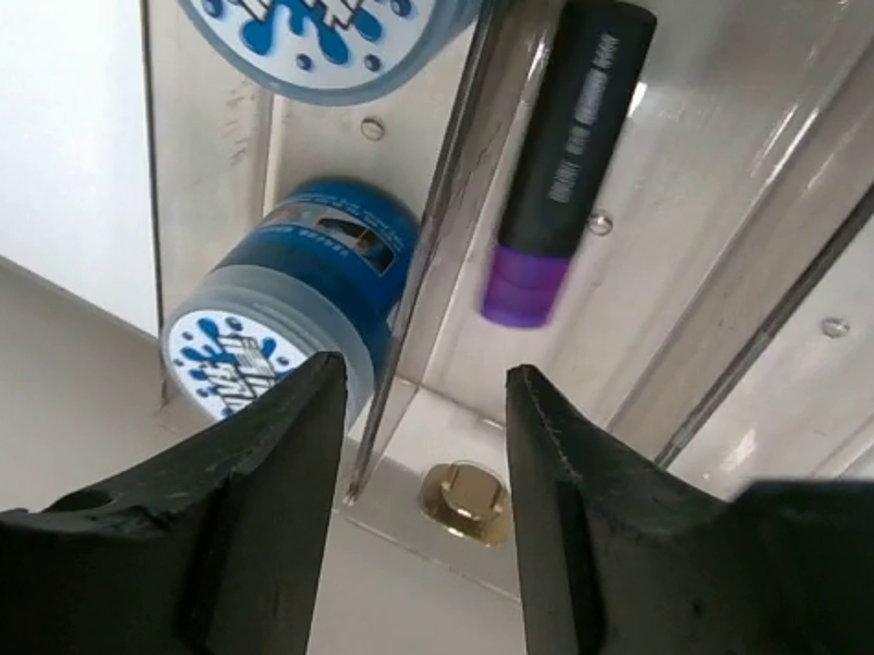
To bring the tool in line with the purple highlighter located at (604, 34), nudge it right.
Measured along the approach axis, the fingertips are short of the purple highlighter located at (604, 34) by 8.4 cm.
